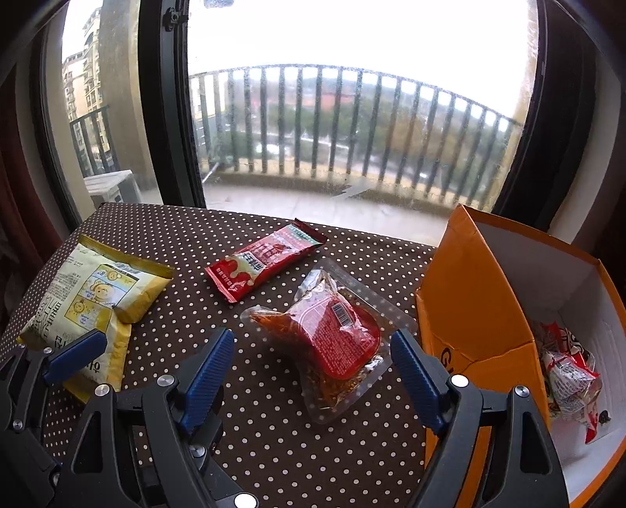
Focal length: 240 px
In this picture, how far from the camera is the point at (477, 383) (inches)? 4.6 inches
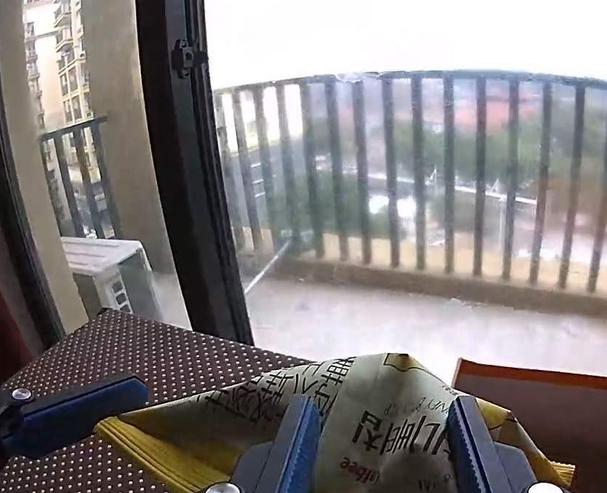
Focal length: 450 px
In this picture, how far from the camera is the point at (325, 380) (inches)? 5.3 inches
